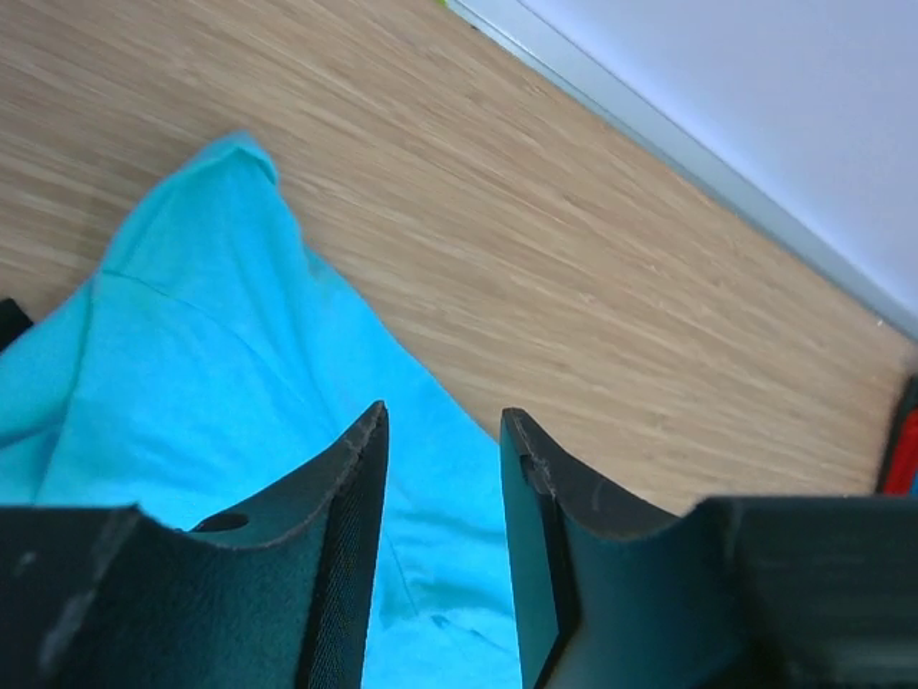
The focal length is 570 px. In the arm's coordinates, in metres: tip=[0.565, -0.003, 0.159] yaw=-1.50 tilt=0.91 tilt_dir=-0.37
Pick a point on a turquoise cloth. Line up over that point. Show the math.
Turquoise cloth: at (215, 355)
Where the gripper would land: (317, 367)
Gap right in the picture ≈ -0.043 m
Gap up in the picture ≈ 0.007 m
Picture right, in the arm's axes = (cos(yaw), sin(yaw)) = (cos(-1.50), sin(-1.50)) = (0.071, -0.997)
Picture up, in the arm's axes = (-sin(yaw), cos(yaw)) = (0.997, 0.071)
Move = gap right × picture right + gap up × picture up = -0.043 × (0.071, -0.997) + 0.007 × (0.997, 0.071) = (0.004, 0.043) m
Goal = tip + move = (0.565, -0.003) + (0.004, 0.043) = (0.569, 0.040) m
Length of the move = √(0.004² + 0.043²) = 0.043 m
Lined up already (within 0.02 m)? 0.043 ≥ 0.02, so no
